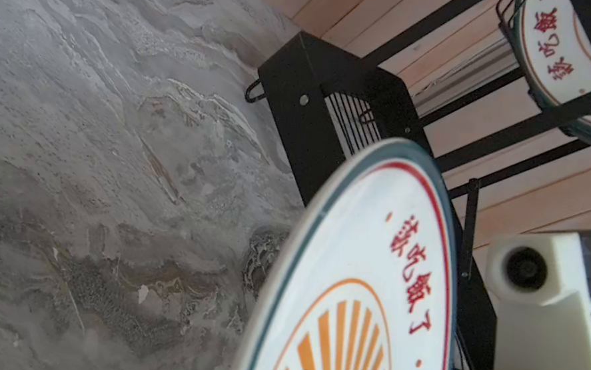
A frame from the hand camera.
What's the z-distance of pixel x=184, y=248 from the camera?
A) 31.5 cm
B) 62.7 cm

A

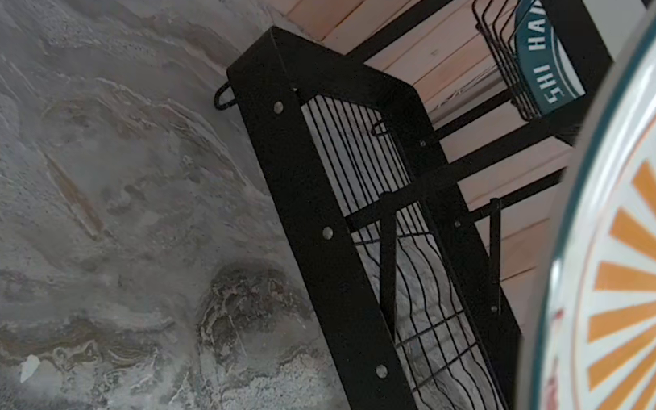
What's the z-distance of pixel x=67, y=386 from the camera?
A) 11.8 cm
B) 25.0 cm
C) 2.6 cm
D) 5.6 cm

B

